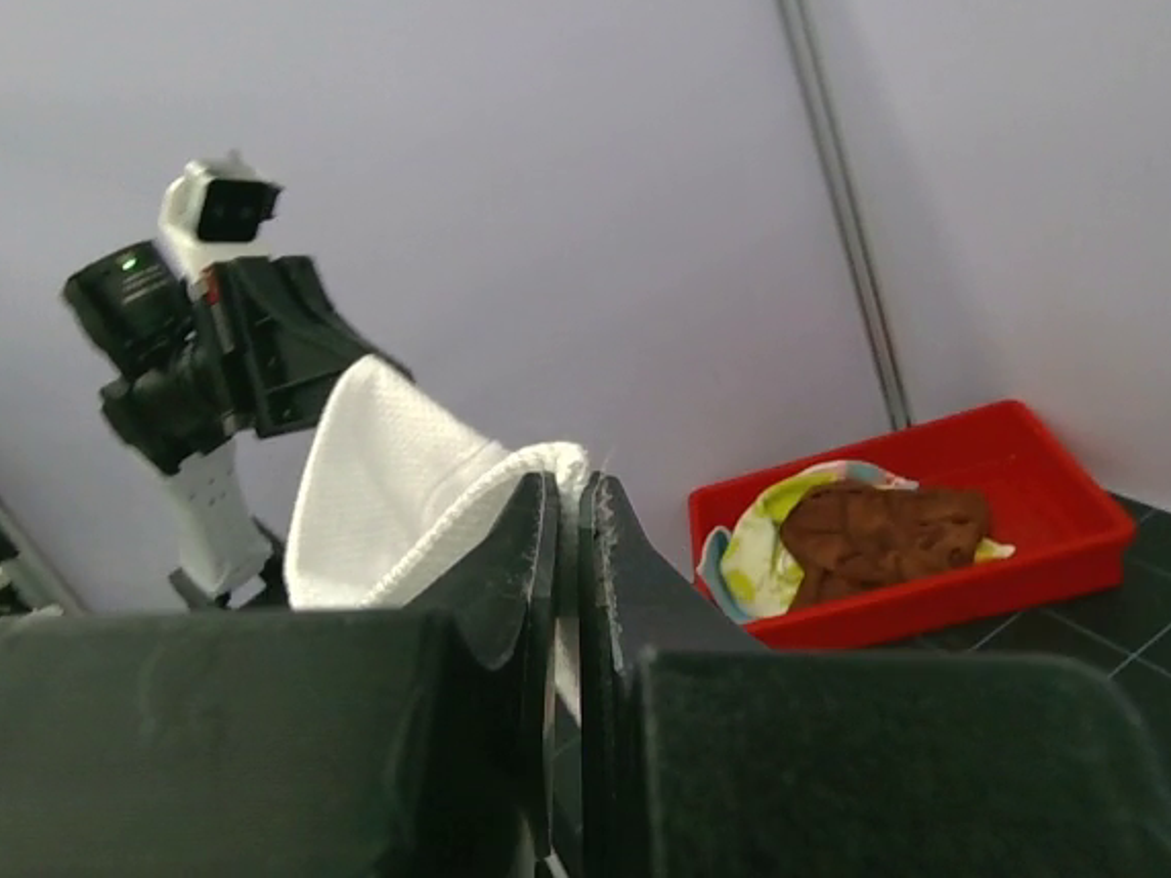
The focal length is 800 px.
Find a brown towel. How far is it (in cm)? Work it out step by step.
Pixel: (858, 539)
Endpoints: (789, 552), (986, 503)
Size in pixels = √((986 − 789)² + (552 − 503)²) = 203 px
True size ≈ 24.3 cm
Distance from the camera = focal length × true size / size in pixels = 800 × 24.3 / 203 = 95.8 cm
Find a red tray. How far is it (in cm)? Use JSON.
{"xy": [1045, 569], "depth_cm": 76.9}
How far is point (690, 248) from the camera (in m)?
1.00
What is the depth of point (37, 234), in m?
0.75
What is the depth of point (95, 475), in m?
0.81
